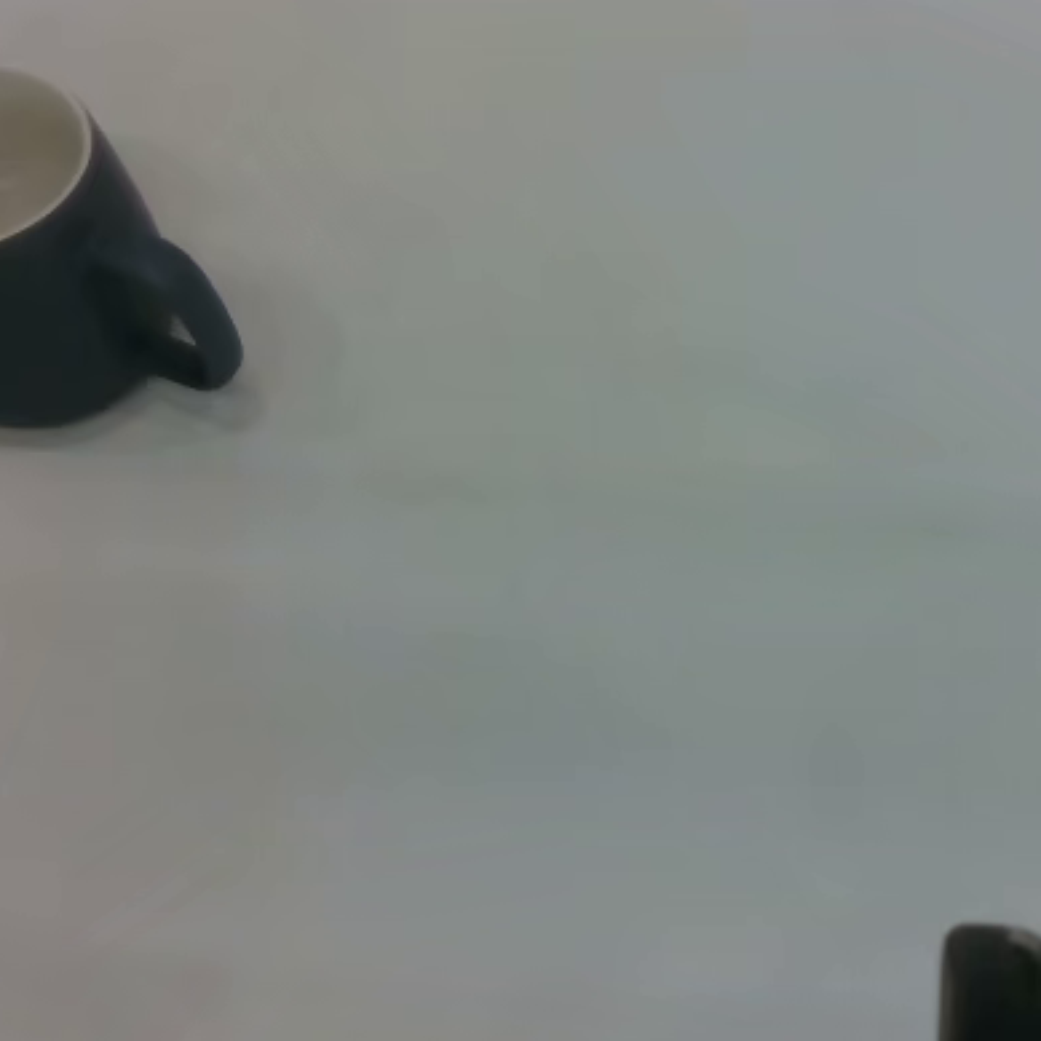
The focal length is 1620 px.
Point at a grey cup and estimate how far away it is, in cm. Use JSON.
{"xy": [9, 255], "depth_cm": 48.8}
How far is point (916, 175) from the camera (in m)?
0.620
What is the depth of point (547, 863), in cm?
48.8
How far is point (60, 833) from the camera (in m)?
0.490
